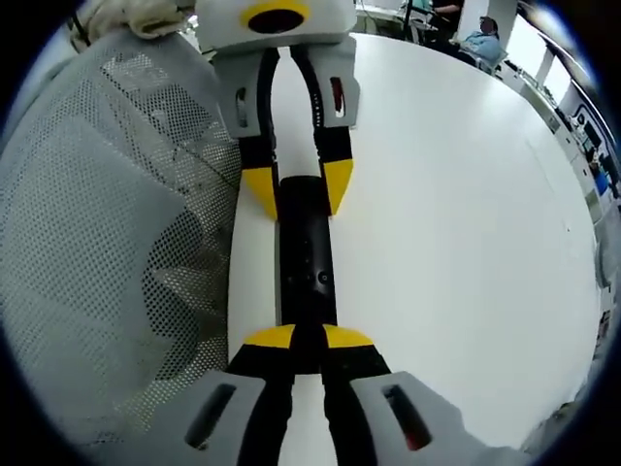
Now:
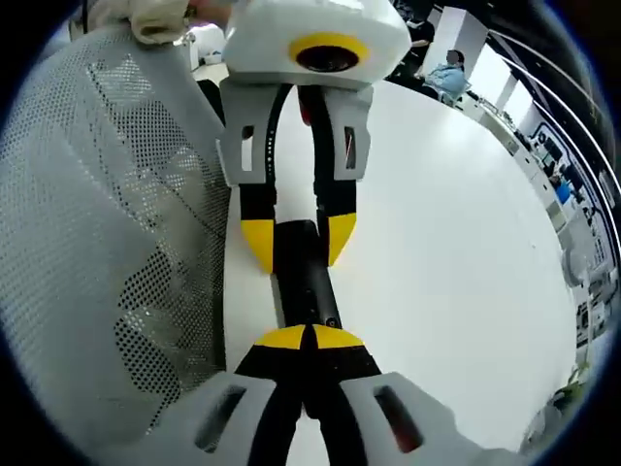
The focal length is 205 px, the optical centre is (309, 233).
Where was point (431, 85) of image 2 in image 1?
[467, 52]
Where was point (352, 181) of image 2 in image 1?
[344, 127]
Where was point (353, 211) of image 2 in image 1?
[349, 157]
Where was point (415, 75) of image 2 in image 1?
[450, 41]
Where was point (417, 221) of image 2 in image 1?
[433, 178]
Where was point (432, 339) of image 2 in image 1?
[436, 304]
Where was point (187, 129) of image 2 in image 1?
[204, 102]
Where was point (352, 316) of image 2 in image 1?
[350, 265]
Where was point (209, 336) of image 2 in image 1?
[219, 278]
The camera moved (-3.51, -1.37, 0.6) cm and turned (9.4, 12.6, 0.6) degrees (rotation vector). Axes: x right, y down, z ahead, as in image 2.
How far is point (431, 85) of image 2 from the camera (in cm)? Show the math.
In image 1: (467, 52)
Lens distortion: too large to triangulate
Estimated depth ≈ 137.7 cm
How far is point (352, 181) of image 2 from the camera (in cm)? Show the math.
In image 1: (344, 127)
Lens distortion: too large to triangulate
Estimated depth ≈ 12.5 cm
